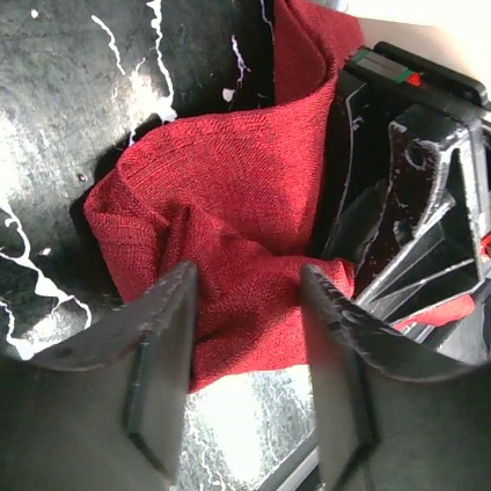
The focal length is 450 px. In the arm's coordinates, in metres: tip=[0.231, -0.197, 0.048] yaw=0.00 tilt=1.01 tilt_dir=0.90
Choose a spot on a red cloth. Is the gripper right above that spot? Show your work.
Red cloth: at (215, 190)
Where the gripper would land: (245, 274)
Error right in the image ≈ 0.009 m, after correcting for the viewing angle (in raw pixels, the point is left of the landing spot)
Error up in the image ≈ 0.026 m
Image right, in the arm's axes = (cos(yaw), sin(yaw)) = (cos(0.00), sin(0.00)) = (1.000, 0.000)
Image up, in the arm's axes = (-sin(yaw), cos(yaw)) = (0.000, 1.000)
Move = error right · image right + error up · image up = 0.009 · (1.000, 0.000) + 0.026 · (0.000, 1.000) = (0.009, 0.026) m
New position = tip + move = (0.231, -0.197) + (0.009, 0.026) = (0.240, -0.171) m
Distance to move = √(0.009² + 0.026²) = 0.028 m
Lined up (within 0.02 m)? 0.028 ≥ 0.02, so no
